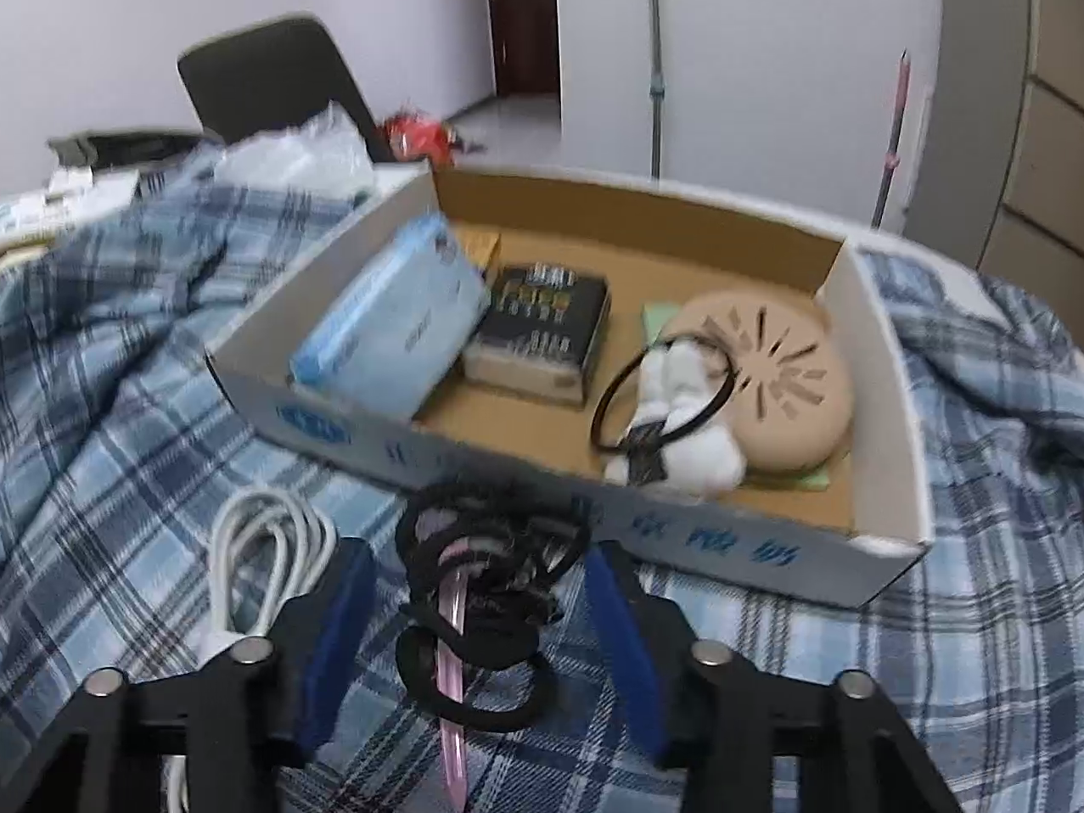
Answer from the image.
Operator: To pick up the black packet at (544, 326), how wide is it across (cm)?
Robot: 4.6 cm.
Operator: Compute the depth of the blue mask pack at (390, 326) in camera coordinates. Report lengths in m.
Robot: 0.171 m.
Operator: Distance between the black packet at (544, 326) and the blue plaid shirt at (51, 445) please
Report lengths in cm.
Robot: 23.7 cm.
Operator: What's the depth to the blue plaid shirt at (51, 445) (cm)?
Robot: 19.1 cm.
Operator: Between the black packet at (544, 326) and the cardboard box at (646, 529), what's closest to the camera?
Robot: The cardboard box.
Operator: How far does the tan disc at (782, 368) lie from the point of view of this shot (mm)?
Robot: 170 mm.
